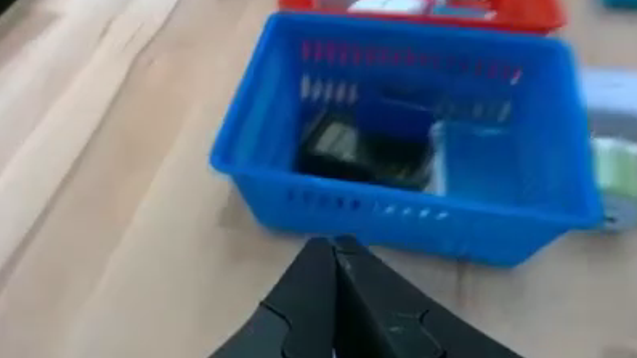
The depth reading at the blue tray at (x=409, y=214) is 215 mm.
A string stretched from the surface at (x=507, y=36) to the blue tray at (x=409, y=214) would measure 114 mm.
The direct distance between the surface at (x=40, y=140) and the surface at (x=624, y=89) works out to 332 mm.
